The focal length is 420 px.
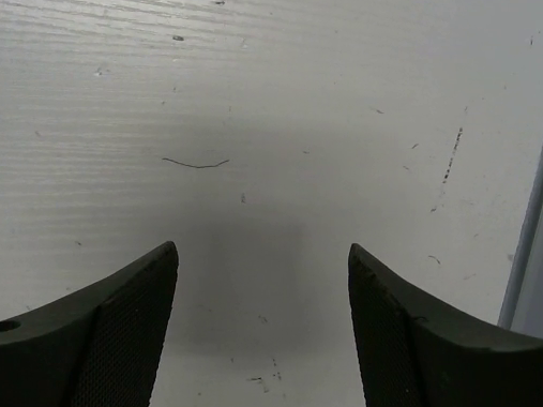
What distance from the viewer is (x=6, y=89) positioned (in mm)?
163

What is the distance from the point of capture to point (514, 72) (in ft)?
0.67

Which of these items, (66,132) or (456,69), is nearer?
(66,132)

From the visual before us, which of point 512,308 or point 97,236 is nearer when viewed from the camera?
point 97,236

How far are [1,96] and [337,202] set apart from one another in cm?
14.9

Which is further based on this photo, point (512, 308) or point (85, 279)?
point (512, 308)

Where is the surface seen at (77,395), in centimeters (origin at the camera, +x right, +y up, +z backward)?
(-3.6, -3.6, -7.8)

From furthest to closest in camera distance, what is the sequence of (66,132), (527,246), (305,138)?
(527,246) → (305,138) → (66,132)

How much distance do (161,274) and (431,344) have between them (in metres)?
0.09

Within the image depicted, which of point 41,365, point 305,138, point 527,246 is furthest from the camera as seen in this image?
point 527,246

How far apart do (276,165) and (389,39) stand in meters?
0.08

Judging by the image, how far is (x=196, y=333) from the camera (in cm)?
21.0

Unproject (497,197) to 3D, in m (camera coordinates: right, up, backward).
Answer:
(0.122, 0.003, -0.223)

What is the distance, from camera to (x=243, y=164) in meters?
0.19

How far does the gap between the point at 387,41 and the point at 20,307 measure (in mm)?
204

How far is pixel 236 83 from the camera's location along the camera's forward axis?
0.18 m

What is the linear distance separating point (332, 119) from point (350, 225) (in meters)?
0.05

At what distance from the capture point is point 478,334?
73 millimetres

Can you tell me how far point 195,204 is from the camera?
0.19 meters

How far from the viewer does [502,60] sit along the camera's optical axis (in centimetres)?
20.1

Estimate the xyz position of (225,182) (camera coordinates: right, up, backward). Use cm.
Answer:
(-2.1, 0.9, -19.1)

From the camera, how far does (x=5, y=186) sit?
0.17m

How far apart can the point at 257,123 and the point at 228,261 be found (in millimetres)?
67
